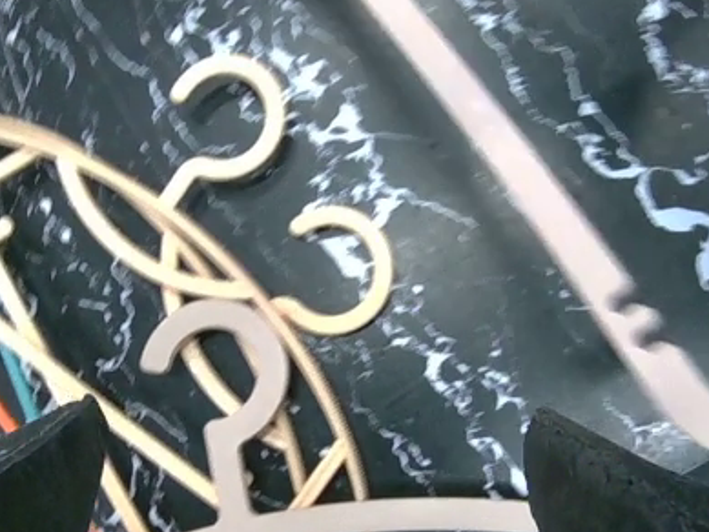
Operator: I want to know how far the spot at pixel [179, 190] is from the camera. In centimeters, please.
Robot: 38.2 centimeters.
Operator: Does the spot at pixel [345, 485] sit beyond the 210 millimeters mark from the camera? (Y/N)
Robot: Y.
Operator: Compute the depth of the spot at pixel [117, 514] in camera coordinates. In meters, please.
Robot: 0.387 meters.
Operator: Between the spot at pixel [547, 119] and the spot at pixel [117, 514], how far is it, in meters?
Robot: 0.315 meters.
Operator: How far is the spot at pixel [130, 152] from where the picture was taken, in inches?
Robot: 16.2 inches.
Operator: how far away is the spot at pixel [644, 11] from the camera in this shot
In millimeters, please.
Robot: 371 millimeters.
